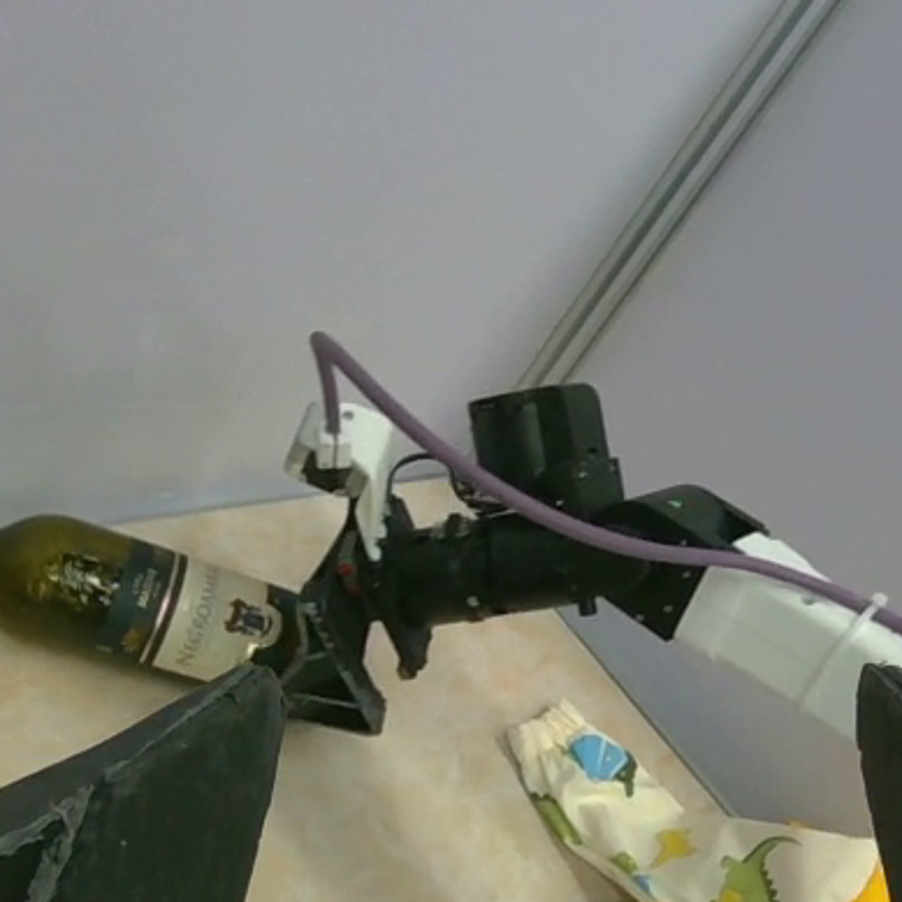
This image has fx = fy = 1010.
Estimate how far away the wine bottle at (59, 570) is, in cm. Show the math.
Actual size ~ 7.2 cm
Opposite edges: (41, 644), (72, 518)
Size in pixels = sqrt((72 - 41)**2 + (644 - 518)**2) = 130 px
Depth = focal length * actual size / size in pixels = 1010 * 7.2 / 130 = 55.9 cm
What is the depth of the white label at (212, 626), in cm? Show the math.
Actual size ~ 5.4 cm
Opposite edges: (172, 610), (263, 646)
Size in pixels = sqrt((263 - 172)**2 + (646 - 610)**2) = 98 px
Depth = focal length * actual size / size in pixels = 1010 * 5.4 / 98 = 55.7 cm
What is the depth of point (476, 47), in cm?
59.2
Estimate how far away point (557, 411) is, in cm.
52.0
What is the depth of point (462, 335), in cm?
81.5
